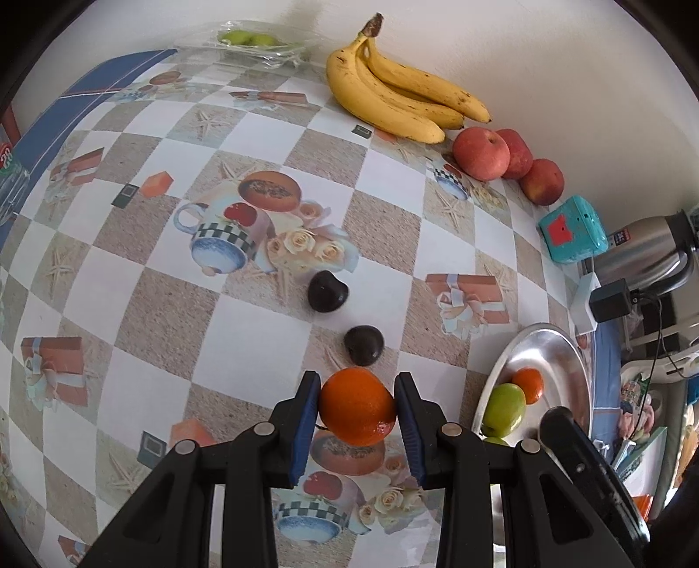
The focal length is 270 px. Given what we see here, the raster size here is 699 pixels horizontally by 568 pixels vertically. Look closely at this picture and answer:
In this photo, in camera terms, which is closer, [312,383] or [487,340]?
[312,383]

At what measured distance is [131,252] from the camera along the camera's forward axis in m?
0.146

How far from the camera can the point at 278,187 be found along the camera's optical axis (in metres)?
0.197

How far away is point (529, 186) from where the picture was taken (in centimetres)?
31.9

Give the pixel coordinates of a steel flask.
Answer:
(646, 258)

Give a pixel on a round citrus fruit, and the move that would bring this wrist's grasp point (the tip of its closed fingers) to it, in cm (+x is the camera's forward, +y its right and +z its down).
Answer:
(357, 406), offset (-2.7, 0.2, 0.5)

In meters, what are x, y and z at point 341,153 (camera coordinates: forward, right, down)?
(0.225, -0.012, -0.146)

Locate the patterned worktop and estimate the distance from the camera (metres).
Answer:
(144, 279), 0.147 metres

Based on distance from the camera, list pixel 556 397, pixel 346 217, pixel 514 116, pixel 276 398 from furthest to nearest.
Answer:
1. pixel 514 116
2. pixel 556 397
3. pixel 346 217
4. pixel 276 398

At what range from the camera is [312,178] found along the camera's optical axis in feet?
0.684

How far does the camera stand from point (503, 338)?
23.1 centimetres

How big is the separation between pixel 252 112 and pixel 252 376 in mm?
253

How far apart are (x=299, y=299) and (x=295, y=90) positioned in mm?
271

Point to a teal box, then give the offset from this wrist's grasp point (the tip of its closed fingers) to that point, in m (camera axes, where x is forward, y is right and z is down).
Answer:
(572, 233), offset (0.134, 0.296, -0.135)

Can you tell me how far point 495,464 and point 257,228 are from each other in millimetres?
197

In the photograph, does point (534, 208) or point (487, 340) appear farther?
point (534, 208)

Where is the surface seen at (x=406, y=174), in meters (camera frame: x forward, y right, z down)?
(0.243, 0.052, -0.134)

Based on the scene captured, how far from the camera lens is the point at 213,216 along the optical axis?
17.4cm

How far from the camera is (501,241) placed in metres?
0.268

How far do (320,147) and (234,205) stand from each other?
0.101 metres

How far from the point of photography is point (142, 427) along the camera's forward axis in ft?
0.396
